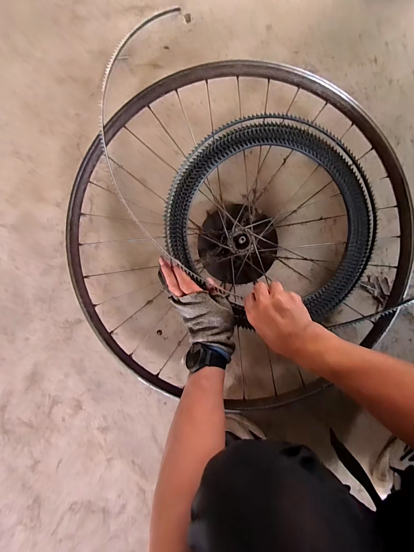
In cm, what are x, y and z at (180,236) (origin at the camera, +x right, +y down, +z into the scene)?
(-4.5, -6.9, 49.7)

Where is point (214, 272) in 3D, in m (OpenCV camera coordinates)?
(0.015, -0.007, 0.564)

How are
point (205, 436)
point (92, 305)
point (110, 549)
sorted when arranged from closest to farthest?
point (205, 436), point (92, 305), point (110, 549)

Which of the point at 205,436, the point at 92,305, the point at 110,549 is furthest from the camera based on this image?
the point at 110,549

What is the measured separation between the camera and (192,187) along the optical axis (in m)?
0.502

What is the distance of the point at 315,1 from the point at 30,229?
0.748m

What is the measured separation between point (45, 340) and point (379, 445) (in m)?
0.744

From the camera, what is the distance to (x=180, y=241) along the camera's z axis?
497mm

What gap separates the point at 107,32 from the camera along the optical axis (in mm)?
602

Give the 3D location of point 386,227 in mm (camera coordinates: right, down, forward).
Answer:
(371, -100, 577)

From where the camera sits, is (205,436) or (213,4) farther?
(213,4)

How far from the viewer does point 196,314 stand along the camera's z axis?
46.6 centimetres

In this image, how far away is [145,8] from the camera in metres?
0.591

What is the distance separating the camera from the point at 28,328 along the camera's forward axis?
2.027ft

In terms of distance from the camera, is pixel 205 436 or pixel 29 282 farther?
pixel 29 282

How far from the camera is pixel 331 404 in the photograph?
586 millimetres

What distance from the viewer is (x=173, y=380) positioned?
0.596 meters

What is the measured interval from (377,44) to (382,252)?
42.2 cm

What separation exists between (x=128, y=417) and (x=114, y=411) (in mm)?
32

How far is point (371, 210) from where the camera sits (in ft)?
1.670

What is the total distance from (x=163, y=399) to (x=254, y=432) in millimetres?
199

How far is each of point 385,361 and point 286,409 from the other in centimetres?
32.8

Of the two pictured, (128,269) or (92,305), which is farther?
(128,269)
